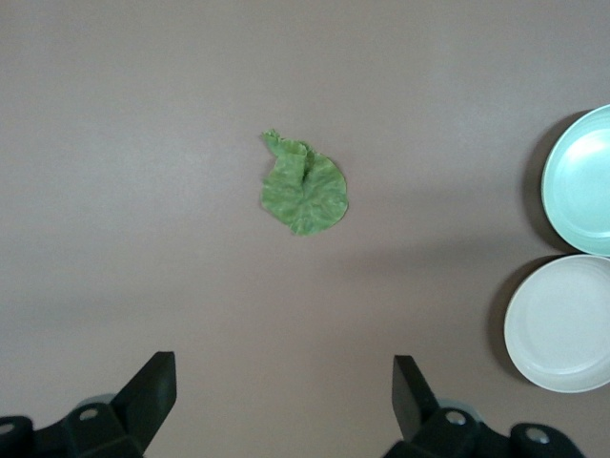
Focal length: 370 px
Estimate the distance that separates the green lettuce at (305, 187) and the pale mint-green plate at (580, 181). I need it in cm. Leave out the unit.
36.8
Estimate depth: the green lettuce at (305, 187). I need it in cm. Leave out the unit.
48.7
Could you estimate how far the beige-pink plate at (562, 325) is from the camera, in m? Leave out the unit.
0.518
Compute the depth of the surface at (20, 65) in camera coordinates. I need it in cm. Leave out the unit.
46.9
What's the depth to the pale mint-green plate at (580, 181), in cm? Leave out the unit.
48.9
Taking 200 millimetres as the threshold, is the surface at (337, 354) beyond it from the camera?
Yes
